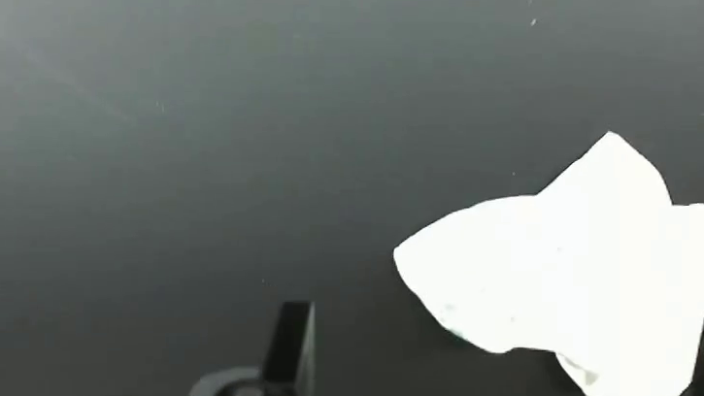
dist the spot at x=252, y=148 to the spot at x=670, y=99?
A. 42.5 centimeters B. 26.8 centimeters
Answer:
B
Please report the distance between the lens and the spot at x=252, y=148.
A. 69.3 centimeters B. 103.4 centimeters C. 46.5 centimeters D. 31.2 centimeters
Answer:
C
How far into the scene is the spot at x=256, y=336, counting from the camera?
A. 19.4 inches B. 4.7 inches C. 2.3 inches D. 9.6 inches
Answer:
A
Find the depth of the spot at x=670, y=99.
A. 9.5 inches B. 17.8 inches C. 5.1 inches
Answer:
B
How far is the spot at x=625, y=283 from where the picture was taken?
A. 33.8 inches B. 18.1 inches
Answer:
B
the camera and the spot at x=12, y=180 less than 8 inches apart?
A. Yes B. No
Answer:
B
